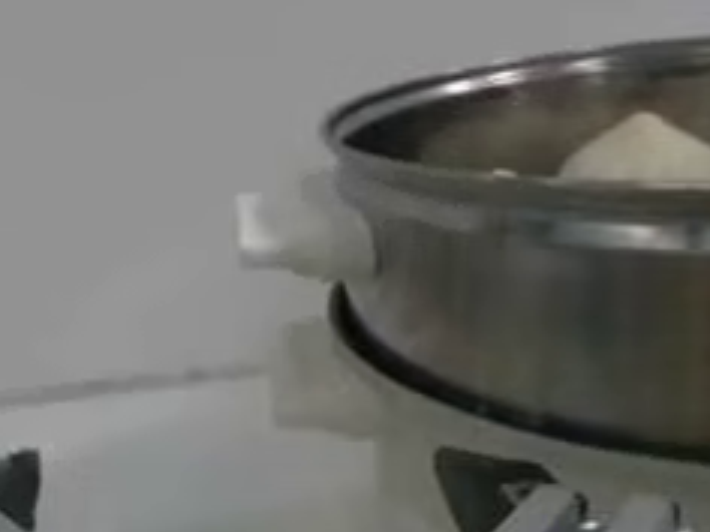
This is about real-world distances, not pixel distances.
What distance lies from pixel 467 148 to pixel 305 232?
14.2 cm

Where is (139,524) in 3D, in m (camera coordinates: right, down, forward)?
(-0.117, 0.140, 0.529)

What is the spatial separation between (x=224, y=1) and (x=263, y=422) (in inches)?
10.81

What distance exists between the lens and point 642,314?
0.262 meters

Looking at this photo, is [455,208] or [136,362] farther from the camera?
[136,362]

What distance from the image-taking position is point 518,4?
26.58 inches

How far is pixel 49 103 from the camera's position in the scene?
63.6 cm

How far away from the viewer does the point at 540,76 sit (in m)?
0.467

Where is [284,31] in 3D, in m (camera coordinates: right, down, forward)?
(-0.048, -0.155, 0.651)

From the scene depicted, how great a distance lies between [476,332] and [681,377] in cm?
5.6

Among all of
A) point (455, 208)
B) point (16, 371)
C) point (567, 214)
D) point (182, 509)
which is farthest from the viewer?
point (16, 371)

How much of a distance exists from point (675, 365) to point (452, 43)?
1.466 feet

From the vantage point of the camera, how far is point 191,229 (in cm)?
67.8

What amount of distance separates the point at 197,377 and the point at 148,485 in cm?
14.8

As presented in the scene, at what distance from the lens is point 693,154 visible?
429mm

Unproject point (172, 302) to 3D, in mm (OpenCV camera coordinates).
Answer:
(-130, 26, 691)

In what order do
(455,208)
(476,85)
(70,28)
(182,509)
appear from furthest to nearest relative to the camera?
(70,28)
(182,509)
(476,85)
(455,208)

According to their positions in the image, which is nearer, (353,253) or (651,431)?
(651,431)

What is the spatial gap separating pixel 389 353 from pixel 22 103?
401 mm

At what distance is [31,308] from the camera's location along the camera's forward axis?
672 mm

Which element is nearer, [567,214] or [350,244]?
[567,214]

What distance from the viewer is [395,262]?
317 mm

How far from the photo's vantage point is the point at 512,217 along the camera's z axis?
27.2 centimetres
